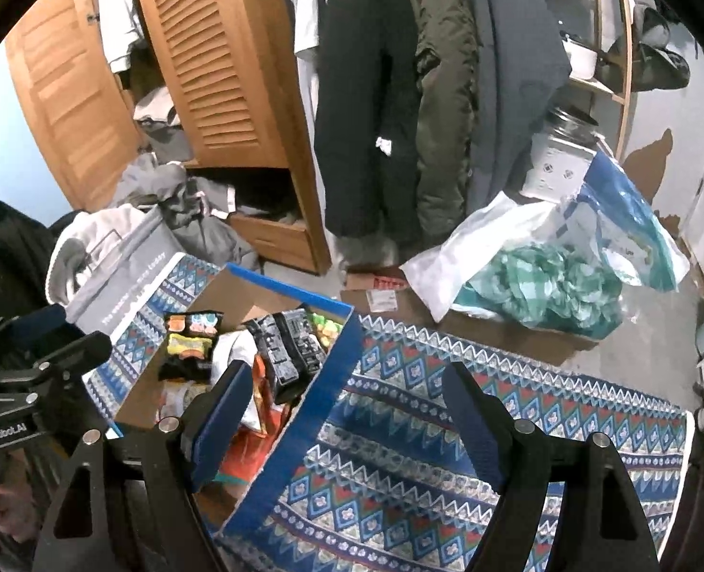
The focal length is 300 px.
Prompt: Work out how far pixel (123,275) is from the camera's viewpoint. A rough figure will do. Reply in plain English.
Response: Depth: 518 mm.

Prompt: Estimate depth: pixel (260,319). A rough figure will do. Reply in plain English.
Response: Depth: 326 mm.

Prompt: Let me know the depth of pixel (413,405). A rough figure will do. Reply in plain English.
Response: Approximately 352 mm.

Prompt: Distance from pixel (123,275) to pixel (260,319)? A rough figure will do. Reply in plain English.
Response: Roughly 455 mm in a straight line.

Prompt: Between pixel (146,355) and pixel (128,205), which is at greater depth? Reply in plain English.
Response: I think pixel (128,205).

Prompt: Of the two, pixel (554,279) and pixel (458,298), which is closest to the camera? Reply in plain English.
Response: The closer one is pixel (554,279).

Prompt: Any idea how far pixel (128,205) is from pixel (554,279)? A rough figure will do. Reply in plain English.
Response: Just about 977 mm.

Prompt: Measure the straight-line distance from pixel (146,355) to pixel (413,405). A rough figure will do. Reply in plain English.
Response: Just about 509 mm.

